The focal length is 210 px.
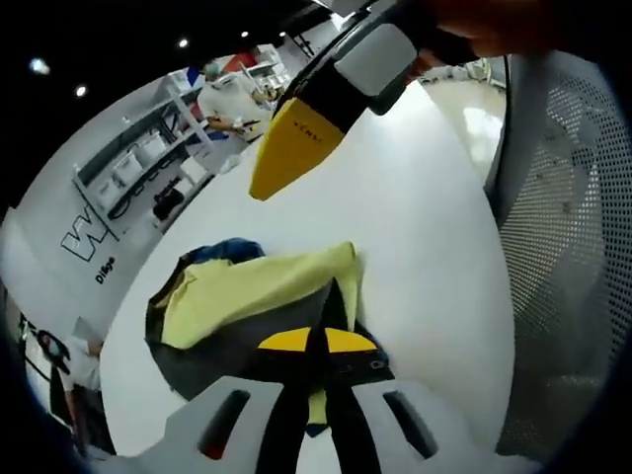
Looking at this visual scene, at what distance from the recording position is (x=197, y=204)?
2.402 feet

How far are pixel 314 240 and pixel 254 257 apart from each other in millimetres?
74

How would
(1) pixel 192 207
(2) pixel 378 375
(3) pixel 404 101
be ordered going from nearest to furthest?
(2) pixel 378 375, (3) pixel 404 101, (1) pixel 192 207

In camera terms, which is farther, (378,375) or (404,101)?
(404,101)

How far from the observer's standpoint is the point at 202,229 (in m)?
0.470

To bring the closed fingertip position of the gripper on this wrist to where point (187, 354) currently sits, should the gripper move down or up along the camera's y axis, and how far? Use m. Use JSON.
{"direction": "down", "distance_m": 0.089}

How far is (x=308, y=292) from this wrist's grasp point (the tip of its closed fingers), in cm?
4.2

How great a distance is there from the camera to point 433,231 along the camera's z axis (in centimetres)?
14.6

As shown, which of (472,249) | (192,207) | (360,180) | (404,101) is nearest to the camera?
(472,249)

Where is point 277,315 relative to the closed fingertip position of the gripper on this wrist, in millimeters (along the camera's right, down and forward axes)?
(-32, 14, 37)

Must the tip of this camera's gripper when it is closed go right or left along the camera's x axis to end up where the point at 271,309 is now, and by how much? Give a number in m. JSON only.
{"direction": "left", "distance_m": 0.040}

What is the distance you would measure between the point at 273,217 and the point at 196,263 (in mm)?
167

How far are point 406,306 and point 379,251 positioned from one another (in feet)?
0.173

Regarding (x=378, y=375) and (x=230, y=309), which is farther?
(x=230, y=309)

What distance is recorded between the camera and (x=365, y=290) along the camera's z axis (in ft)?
0.489

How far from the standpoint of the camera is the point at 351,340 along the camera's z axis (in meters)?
0.092

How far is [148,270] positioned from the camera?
0.707m

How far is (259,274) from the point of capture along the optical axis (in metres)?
0.192

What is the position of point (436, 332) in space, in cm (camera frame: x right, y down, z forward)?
(7.0, 5.8, 10.3)

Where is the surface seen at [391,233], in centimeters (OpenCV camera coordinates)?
(5.9, -0.3, 16.8)

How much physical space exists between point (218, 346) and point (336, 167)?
0.878 feet

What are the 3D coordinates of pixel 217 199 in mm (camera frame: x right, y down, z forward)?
(-304, -109, 564)

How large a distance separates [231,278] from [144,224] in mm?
2199

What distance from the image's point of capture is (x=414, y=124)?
25.3 cm

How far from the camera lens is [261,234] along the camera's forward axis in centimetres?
28.4

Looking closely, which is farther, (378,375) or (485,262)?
(485,262)

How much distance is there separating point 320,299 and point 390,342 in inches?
2.39
